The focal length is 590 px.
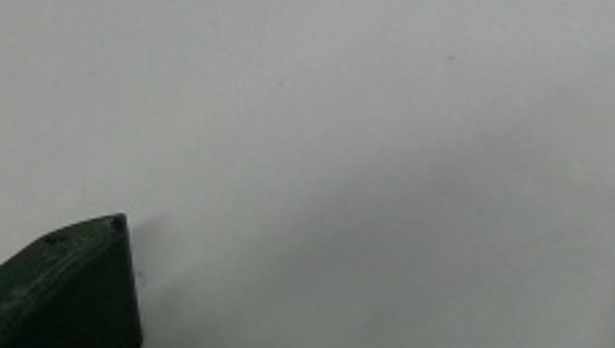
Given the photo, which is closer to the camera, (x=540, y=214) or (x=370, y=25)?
(x=540, y=214)

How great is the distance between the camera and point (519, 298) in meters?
0.099

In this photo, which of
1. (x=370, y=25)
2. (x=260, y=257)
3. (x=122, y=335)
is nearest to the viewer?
(x=122, y=335)

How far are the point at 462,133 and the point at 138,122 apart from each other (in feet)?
0.219

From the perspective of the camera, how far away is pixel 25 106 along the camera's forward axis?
132 millimetres

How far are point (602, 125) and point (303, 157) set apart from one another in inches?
2.38

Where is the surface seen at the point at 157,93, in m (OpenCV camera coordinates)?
(-0.031, -0.017, 0.129)

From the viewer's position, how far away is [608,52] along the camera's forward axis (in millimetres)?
120

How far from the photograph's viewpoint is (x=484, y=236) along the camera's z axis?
105 mm

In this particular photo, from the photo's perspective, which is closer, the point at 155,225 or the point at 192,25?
the point at 155,225

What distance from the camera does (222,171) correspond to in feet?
0.389

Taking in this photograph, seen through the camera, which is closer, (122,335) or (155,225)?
(122,335)

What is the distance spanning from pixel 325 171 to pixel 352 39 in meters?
0.033

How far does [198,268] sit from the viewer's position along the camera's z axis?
110mm

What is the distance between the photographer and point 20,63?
137 millimetres

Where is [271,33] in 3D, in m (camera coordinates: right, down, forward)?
(-0.008, -0.031, 0.133)

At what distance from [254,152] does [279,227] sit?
0.017m

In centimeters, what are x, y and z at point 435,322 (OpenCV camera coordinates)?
(2.2, 2.6, 10.0)

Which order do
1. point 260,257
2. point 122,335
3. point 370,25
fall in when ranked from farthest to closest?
point 370,25 > point 260,257 > point 122,335

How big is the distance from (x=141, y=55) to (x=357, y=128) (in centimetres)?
5.2

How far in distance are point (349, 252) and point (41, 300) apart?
0.054m

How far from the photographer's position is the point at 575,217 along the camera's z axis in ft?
0.343

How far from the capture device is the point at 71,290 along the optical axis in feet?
0.245
